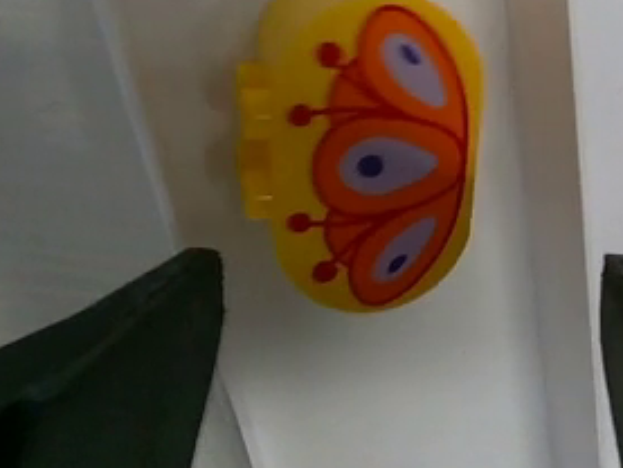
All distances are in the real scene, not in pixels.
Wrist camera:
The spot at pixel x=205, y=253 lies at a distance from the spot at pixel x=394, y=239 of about 3.8 centimetres.
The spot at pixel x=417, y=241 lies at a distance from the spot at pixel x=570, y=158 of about 4.3 centimetres.
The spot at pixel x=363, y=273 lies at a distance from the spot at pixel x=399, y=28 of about 4.8 centimetres.
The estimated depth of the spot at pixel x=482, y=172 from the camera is 20.2 centimetres.
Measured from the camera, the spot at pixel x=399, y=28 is 15.0 centimetres away.
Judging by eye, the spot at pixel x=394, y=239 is 16.9 centimetres from the camera.
